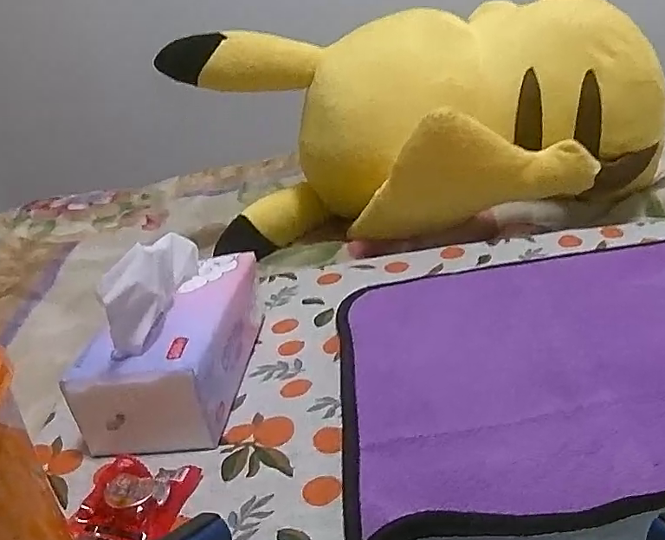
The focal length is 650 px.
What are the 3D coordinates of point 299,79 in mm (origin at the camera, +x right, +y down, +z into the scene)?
(-38, -195, 639)

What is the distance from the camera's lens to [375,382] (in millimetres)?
388

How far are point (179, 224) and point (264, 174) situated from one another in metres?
0.174

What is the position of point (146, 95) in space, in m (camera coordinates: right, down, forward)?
(-0.524, -0.492, 1.705)

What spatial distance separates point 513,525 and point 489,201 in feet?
1.273

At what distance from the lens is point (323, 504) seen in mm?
306

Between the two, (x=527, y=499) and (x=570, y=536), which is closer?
(x=570, y=536)

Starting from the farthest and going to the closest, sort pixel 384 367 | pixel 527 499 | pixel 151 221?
pixel 151 221 → pixel 384 367 → pixel 527 499

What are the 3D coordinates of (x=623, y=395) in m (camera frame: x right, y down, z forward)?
(0.161, 0.068, 0.329)

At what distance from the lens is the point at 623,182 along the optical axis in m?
0.613

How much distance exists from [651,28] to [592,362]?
1.586 meters

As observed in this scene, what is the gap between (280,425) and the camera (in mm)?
372

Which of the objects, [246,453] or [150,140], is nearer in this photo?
[246,453]

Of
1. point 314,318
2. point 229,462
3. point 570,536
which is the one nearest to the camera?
point 570,536

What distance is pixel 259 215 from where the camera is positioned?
68.8 centimetres

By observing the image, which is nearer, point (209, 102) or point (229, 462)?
point (229, 462)

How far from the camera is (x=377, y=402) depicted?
37.0cm

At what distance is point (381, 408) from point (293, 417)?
0.054 metres

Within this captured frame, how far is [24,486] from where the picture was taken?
0.245 m

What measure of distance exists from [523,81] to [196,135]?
129.3 cm

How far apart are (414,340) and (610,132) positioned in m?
0.331

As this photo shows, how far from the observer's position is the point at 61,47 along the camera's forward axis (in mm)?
1641

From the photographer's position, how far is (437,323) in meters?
0.442
